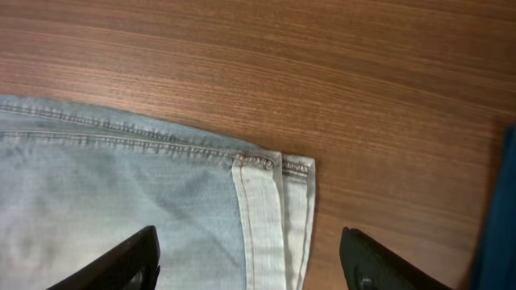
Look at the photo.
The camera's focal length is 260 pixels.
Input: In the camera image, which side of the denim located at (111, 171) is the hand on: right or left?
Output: Right.
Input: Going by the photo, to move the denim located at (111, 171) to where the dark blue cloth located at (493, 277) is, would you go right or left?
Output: Right.
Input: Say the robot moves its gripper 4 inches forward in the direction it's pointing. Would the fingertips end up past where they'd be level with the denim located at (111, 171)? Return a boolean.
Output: False
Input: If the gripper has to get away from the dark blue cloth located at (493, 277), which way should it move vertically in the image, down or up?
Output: Up.
